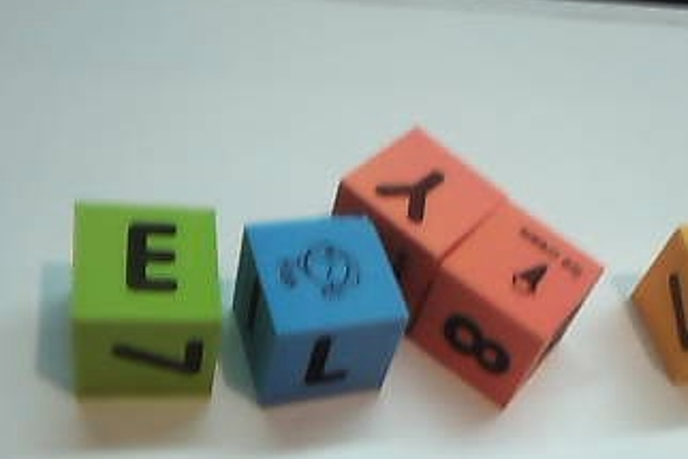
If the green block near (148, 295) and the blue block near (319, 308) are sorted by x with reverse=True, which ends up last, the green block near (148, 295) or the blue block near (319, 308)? the green block
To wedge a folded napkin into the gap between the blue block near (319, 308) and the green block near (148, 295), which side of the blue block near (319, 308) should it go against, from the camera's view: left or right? left
